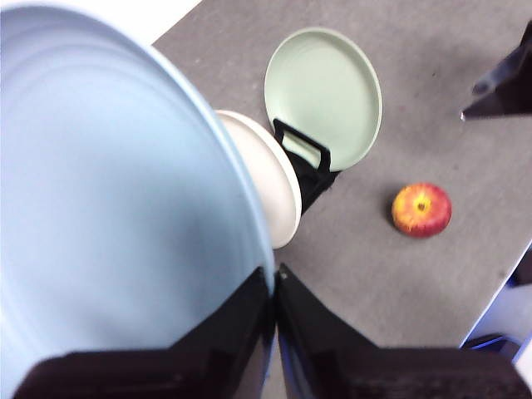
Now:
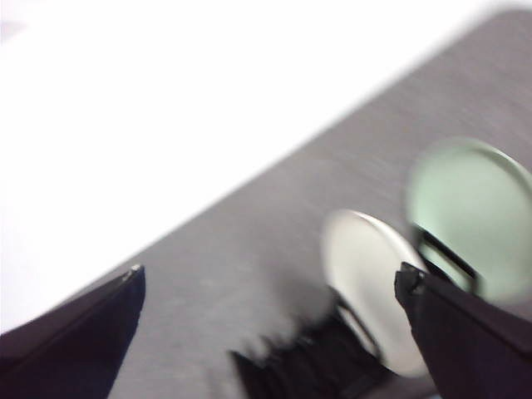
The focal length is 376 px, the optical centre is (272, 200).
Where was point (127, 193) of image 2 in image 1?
out of view
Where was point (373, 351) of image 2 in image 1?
hidden
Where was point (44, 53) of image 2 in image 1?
out of view
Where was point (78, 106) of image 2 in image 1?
out of view
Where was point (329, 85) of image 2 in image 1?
out of view
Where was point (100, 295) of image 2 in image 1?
on the gripper
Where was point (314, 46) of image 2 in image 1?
out of view
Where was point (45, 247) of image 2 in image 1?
out of view
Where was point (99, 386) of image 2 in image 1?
on the gripper
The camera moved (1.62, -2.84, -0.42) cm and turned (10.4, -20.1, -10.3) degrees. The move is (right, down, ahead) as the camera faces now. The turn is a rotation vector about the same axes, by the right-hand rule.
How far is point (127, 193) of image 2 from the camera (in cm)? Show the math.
Same point in image 1: out of view, so can't triangulate
Depth by eye ≈ 78.9 cm
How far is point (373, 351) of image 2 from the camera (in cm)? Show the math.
Same point in image 1: hidden, so can't triangulate
Depth by eye ≈ 50.0 cm
